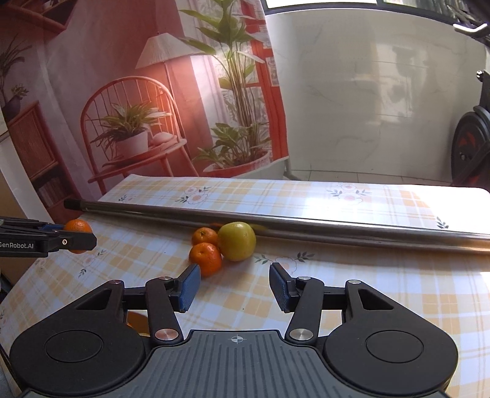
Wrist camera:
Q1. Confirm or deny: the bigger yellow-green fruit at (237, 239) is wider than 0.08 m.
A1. No.

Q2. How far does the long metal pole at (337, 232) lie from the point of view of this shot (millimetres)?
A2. 245

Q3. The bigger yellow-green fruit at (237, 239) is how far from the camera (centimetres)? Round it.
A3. 25

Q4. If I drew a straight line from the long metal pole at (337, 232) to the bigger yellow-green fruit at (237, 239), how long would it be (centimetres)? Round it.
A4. 12

